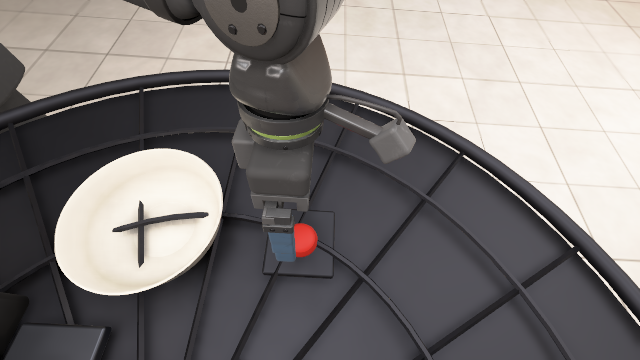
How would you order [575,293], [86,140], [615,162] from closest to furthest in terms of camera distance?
[575,293] → [86,140] → [615,162]

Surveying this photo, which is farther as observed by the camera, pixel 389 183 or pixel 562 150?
pixel 562 150

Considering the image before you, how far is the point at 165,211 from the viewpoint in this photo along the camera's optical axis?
0.417 m

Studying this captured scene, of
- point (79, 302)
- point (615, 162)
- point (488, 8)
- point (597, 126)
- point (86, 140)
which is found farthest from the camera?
point (488, 8)

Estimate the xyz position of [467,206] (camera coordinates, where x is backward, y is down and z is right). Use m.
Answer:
(-0.453, 0.044, 0.246)

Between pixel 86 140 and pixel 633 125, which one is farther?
pixel 633 125

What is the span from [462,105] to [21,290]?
1.989 metres

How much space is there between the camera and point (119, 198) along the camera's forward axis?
40.4 cm

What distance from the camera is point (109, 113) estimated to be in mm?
517

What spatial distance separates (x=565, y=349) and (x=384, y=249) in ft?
0.808

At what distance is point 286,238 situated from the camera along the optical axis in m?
0.240

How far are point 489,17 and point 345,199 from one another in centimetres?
265.0

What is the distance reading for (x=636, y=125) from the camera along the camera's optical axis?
1.712m

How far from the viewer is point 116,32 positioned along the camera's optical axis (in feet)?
6.345

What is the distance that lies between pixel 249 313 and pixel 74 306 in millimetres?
227

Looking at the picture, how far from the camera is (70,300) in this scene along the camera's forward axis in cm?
35.8

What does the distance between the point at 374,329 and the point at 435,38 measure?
228.7 centimetres

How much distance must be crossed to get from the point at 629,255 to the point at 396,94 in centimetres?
140.8

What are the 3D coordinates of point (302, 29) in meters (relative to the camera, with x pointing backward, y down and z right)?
(-0.134, -0.074, -0.009)

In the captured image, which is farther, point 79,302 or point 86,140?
point 86,140

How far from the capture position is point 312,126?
198mm

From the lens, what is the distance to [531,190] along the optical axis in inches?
17.44

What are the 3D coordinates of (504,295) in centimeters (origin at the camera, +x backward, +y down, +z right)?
(-37.4, 15.9, 25.4)
